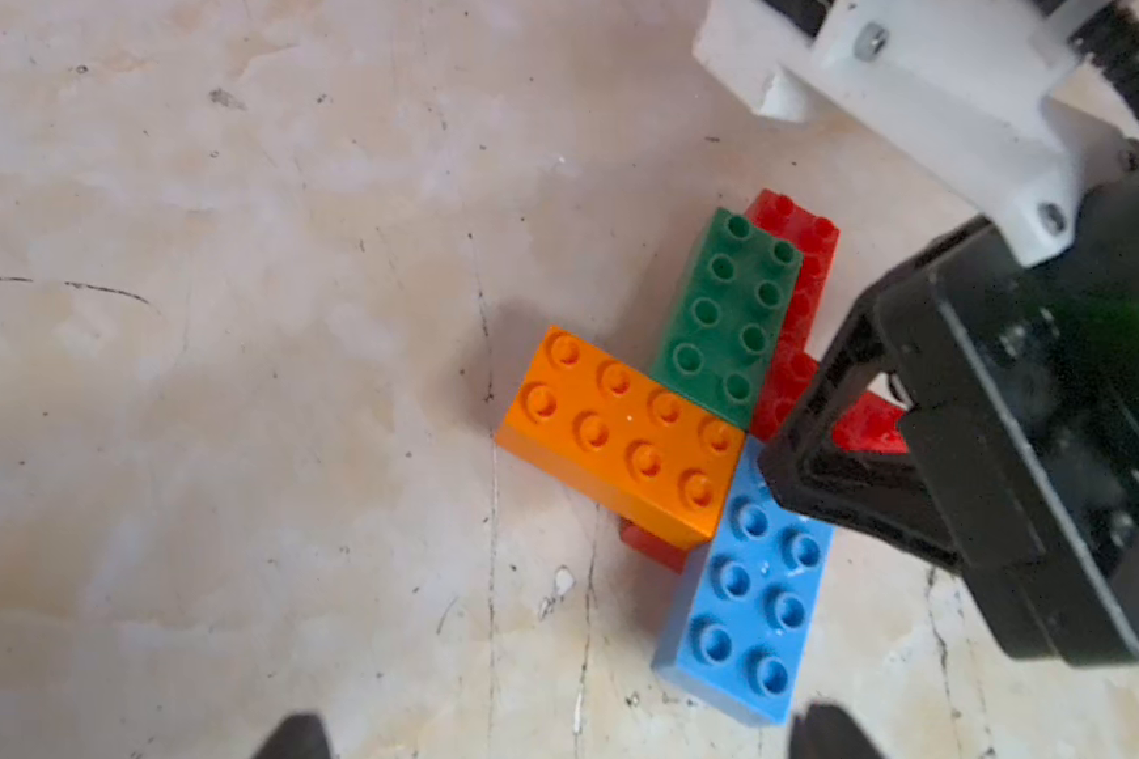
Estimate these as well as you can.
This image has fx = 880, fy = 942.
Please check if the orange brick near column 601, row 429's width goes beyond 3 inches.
No.
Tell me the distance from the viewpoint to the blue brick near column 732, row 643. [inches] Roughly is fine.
The range from the camera to the blue brick near column 732, row 643 is 9 inches.
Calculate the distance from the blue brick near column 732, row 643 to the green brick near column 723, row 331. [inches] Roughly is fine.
Measured in 3D, the distance from the blue brick near column 732, row 643 to the green brick near column 723, row 331 is 3 inches.
